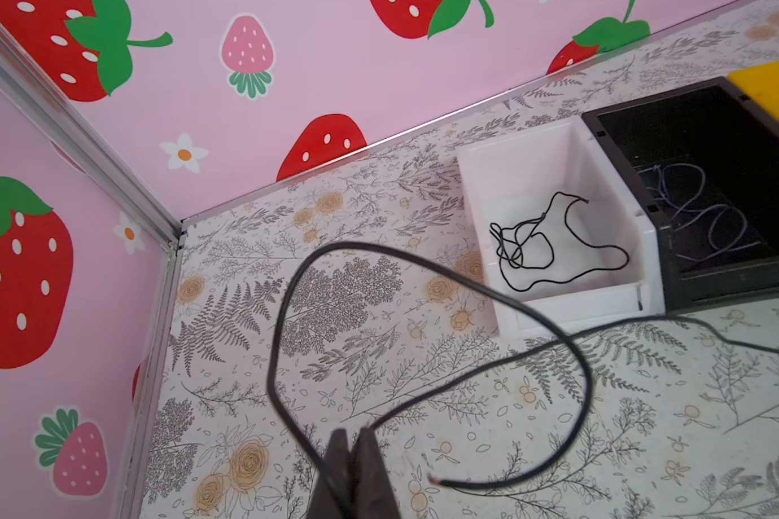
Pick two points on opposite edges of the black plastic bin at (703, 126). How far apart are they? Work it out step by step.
Physical size ≈ 18.4 cm
Edges: (702, 82), (759, 299)
Apparent size = sqrt((759 - 702)^2 + (299 - 82)^2) = 224 px
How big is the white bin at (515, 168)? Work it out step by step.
Physical size ≈ 18.4 cm
Edges: (537, 127), (588, 326)
Apparent size = sqrt((588 - 537)^2 + (326 - 127)^2) = 205 px
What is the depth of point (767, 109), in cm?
31.4
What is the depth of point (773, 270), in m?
0.268
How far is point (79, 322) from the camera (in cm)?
45.8
